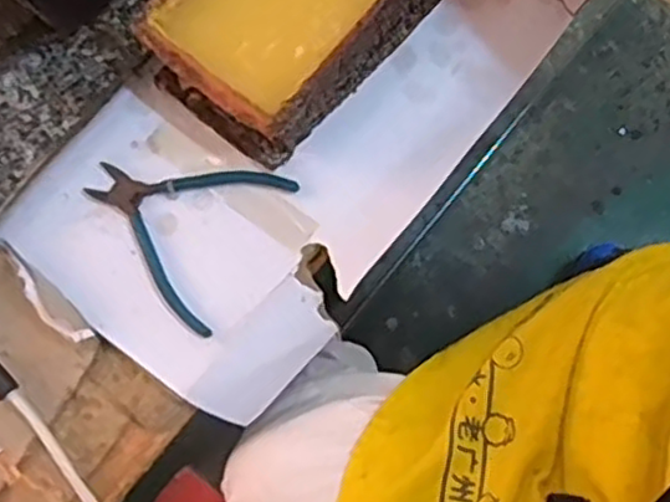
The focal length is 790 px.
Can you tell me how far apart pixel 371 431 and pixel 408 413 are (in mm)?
29

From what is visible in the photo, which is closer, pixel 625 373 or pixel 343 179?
pixel 625 373

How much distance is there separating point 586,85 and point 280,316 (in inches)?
38.61

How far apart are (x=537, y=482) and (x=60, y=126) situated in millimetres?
434

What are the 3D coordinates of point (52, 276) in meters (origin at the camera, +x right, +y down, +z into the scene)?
(-0.197, 0.017, 0.610)

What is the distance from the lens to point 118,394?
2.026ft

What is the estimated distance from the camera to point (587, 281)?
56.6 centimetres

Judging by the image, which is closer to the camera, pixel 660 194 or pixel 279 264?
pixel 279 264

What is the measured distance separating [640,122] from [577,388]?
983 millimetres

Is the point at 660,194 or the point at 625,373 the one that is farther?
the point at 660,194

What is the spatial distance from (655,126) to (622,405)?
999 millimetres

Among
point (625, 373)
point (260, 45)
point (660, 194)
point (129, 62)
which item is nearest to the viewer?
point (625, 373)

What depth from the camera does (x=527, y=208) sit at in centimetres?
136.2

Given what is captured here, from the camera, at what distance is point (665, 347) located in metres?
0.50

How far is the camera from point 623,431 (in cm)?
50.0

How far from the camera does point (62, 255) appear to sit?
2.012 ft

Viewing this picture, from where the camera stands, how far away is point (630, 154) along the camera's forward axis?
136.5cm

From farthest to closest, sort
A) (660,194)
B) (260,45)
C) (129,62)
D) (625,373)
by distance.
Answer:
(660,194)
(129,62)
(260,45)
(625,373)

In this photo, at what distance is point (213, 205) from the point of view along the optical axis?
0.61 metres

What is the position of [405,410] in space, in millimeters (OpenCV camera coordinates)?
(53, 115, 579)

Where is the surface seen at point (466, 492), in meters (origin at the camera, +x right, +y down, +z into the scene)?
(0.090, 0.162, 0.534)

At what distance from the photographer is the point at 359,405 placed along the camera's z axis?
60.1cm

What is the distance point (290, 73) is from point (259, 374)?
219 millimetres
